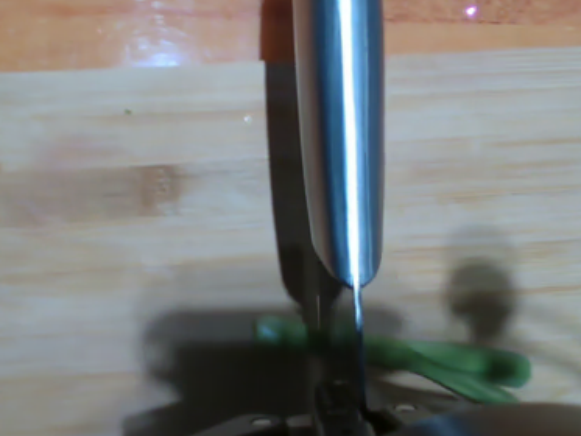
Q: Where along the depth axis is the spot at (368, 131), counting from the camera? Tell me briefly.
A: I'd say 18.1 centimetres.
Q: Between the spot at (8, 298) and the spot at (514, 159), how far is it? Tell me briefly.
A: Looks like 19.7 centimetres.
Q: Where along the depth axis is the spot at (8, 298), counting from the camera? Tell me briefly.
A: 25.0 centimetres or so.
Q: i need the depth for the spot at (279, 307)
Tell me briefly.
A: 26.5 centimetres, roughly.
Q: Does the spot at (480, 299) sit beyond the 20 centimetres mark from the camera?
A: Yep
